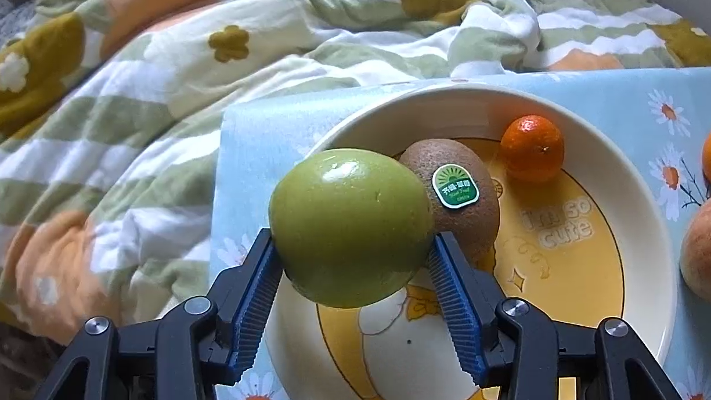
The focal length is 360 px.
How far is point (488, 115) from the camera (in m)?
0.191
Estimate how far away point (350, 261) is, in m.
0.091
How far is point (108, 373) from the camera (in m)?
0.048
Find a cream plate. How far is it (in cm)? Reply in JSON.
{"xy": [645, 256], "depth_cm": 13.4}
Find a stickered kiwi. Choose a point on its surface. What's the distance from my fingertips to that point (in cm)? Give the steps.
Where the fingertips would meet: pixel (357, 240), depth: about 13.1 cm
Stickered kiwi: pixel (462, 190), depth: about 14.2 cm
Ahead = object depth - fingertip depth = 14.2 - 13.1 = 1.1 cm
Right of the fingertips: about 4.3 cm
Down from the fingertips: about -1.7 cm
Distance = sqrt(ahead^2 + right^2 + down^2) = sqrt(1.1^2 + 4.3^2 + (-1.7)^2) = 4.8 cm
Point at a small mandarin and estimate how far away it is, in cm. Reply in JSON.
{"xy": [532, 147], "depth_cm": 16.2}
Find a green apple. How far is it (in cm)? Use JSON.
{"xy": [349, 226], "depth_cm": 9.1}
